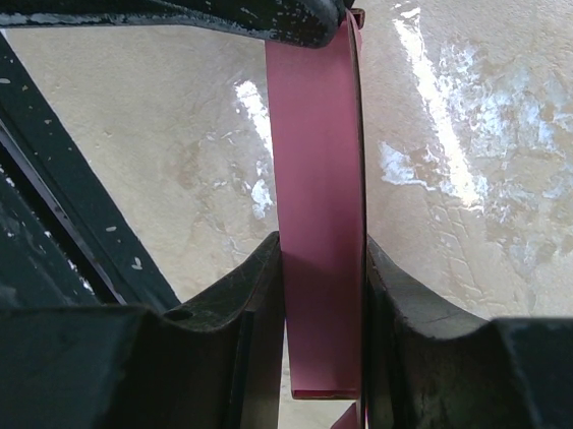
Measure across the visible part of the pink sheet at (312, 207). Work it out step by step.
Real size ≈ 2.5 cm
Edge pixels: (278, 209), (363, 205)
Apparent size = √((363 - 278)² + (209 - 205)²) = 85 px
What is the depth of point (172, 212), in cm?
20.9
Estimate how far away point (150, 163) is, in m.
0.200
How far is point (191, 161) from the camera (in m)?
0.199
